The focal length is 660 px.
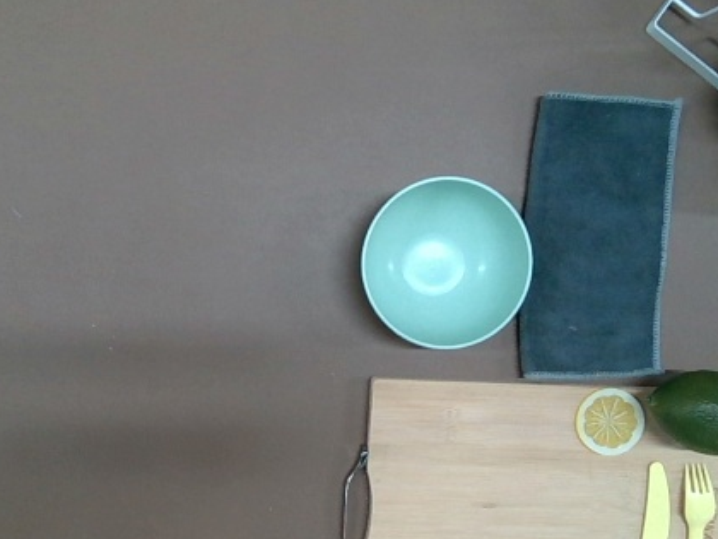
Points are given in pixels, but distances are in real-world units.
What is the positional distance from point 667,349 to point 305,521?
13.73 inches

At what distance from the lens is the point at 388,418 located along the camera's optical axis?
56.0 cm

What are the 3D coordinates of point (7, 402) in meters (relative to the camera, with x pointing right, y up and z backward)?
(-0.303, -0.114, -0.537)

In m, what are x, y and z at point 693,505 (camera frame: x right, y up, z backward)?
(0.288, -0.204, -0.581)

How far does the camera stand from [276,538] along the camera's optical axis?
558 millimetres

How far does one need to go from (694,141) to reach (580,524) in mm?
342

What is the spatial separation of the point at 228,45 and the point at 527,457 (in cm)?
43.1

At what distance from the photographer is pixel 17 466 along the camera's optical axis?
537 millimetres

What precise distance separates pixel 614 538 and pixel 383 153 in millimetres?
388

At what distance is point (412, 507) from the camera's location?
0.56 m

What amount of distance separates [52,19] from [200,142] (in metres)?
0.16

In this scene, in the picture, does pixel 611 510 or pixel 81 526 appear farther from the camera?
pixel 611 510

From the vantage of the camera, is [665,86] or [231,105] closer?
[231,105]

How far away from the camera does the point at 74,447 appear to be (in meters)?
0.54

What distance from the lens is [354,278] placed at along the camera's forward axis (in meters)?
0.57

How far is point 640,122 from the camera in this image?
0.59 meters

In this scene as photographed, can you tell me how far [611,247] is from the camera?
1.926 ft

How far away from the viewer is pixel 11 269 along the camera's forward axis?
1.769 feet

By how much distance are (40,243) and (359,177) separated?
277 mm

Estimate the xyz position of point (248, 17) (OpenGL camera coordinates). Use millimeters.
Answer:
(-93, 209, -562)
